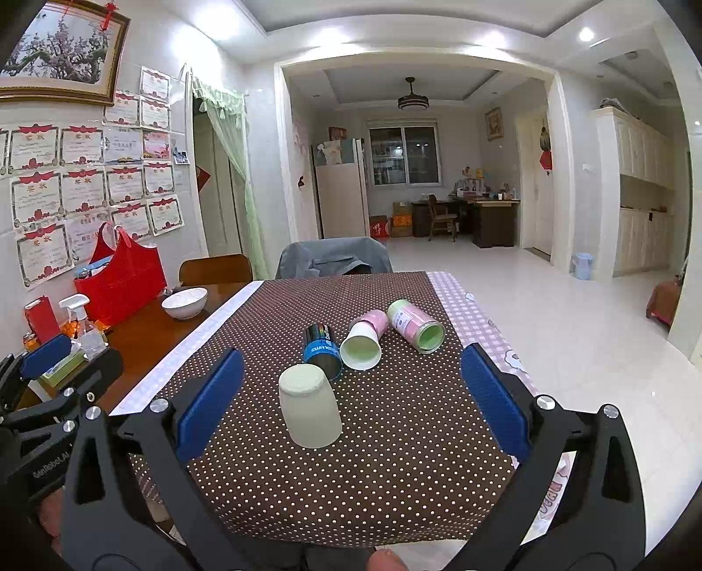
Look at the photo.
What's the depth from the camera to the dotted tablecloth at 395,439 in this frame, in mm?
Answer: 321
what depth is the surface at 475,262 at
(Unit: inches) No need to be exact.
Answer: 130
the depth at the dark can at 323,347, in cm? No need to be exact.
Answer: 45
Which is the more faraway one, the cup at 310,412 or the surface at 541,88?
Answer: surface at 541,88
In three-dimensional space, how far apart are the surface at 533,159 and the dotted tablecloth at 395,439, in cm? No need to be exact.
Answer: 454
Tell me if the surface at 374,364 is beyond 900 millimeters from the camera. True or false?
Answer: false
